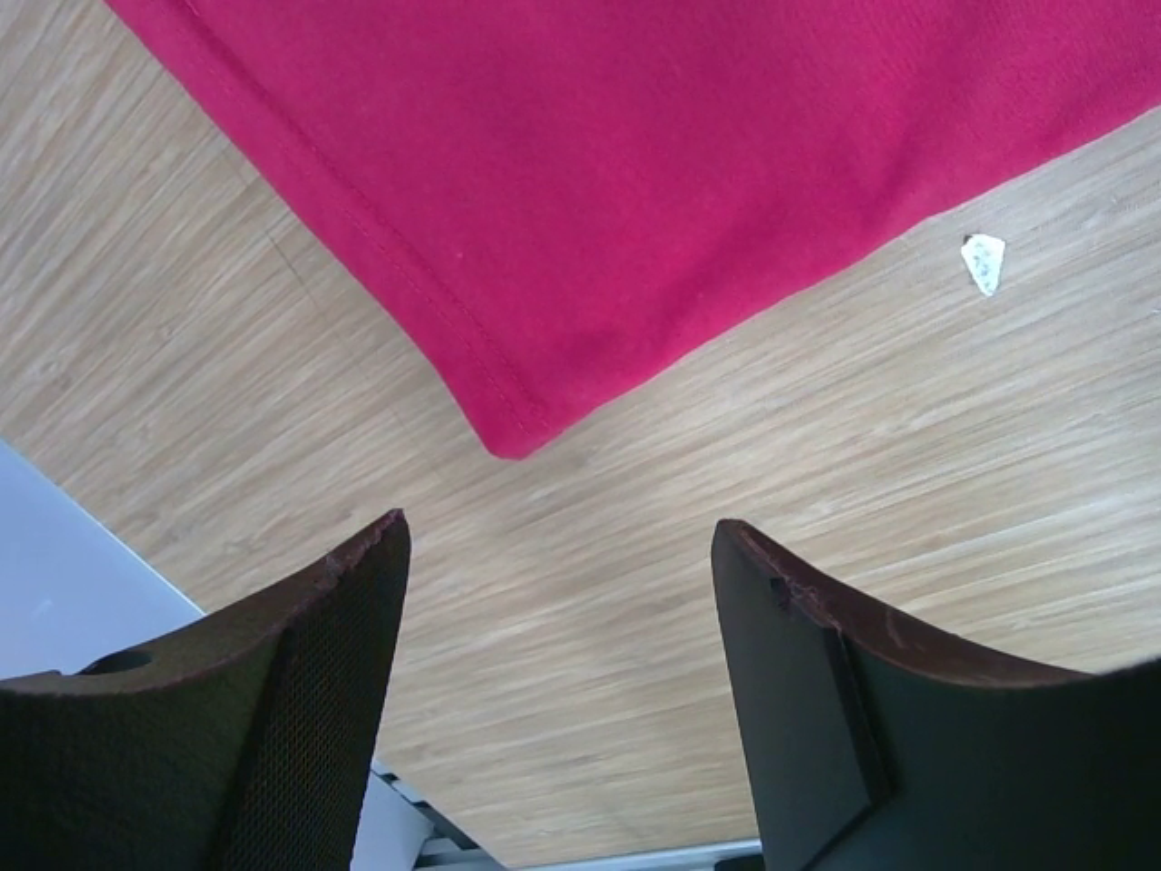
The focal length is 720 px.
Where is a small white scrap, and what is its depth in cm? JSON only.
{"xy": [982, 260], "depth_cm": 17.2}
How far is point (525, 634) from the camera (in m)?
0.291
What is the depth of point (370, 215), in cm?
19.9
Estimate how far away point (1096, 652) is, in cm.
23.2
